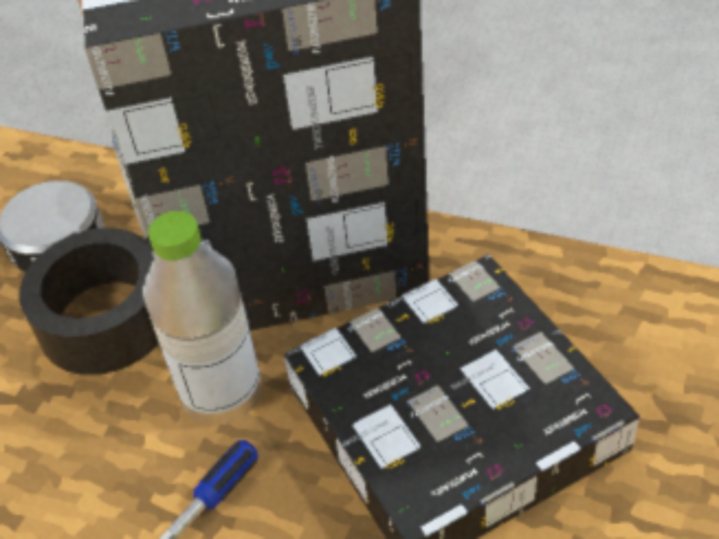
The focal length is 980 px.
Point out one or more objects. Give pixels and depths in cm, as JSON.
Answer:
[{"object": "bottle", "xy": [201, 322], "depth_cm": 61.6}, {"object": "box", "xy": [278, 119], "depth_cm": 61.2}]

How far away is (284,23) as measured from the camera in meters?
0.56

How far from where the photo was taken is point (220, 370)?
657 mm

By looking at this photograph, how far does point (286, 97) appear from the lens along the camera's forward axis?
601 mm

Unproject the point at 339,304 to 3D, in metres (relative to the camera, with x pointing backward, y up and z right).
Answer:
(-0.755, -0.027, -0.016)

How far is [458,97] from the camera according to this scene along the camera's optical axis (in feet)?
7.51

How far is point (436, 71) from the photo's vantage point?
2.36 m

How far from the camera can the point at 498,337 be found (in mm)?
681

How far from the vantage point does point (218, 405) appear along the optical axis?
2.243 ft

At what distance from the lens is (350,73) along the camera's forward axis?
0.60 metres
